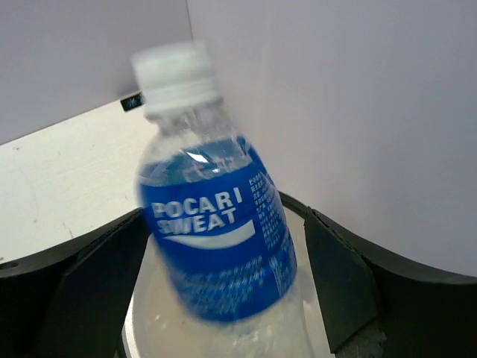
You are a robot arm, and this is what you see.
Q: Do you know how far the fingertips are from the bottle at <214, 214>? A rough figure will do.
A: 4 cm
